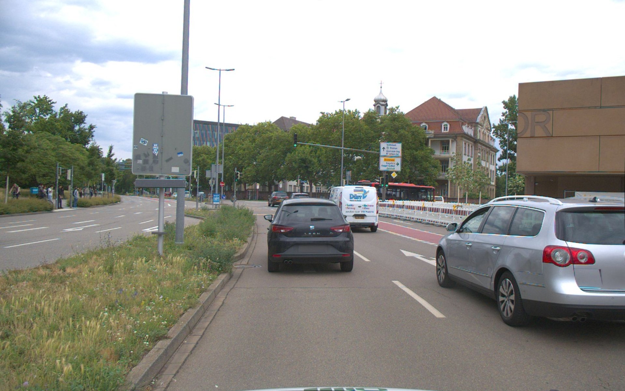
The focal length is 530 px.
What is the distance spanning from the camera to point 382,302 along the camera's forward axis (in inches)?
291

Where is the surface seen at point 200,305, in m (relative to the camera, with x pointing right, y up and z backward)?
(-1.46, -1.34, -6.55)

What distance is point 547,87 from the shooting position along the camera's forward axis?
93.0ft

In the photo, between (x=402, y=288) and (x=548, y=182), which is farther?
(x=548, y=182)

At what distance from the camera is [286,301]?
24.6 ft

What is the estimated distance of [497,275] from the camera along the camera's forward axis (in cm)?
662

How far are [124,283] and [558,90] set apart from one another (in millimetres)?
26717

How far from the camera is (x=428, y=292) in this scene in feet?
27.0

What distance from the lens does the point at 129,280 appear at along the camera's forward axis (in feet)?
24.8

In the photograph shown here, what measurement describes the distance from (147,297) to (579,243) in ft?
16.7

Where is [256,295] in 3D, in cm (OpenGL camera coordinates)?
(-93, -149, -796)

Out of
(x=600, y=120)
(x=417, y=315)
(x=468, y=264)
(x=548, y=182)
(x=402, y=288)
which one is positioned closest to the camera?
(x=417, y=315)

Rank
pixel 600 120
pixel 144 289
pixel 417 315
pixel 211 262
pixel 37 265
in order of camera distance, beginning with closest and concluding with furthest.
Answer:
pixel 417 315
pixel 144 289
pixel 211 262
pixel 37 265
pixel 600 120

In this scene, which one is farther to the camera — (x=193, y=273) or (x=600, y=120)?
(x=600, y=120)

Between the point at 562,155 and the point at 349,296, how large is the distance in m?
23.9

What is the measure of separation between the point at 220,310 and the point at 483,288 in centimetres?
357

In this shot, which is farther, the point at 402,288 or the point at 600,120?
the point at 600,120

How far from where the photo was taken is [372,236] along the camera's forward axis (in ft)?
67.4

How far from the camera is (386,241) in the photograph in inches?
714

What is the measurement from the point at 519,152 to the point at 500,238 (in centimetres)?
2409

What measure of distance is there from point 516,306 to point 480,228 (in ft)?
6.52

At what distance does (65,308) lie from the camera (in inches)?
228

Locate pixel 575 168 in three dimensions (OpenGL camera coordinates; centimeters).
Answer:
(1354, 119, -2763)
